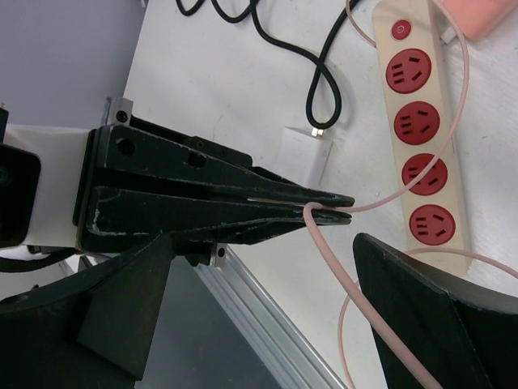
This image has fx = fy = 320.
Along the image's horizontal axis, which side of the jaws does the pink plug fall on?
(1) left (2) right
2
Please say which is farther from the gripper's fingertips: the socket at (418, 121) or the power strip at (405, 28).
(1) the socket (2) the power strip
2
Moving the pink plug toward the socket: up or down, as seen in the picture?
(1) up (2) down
2
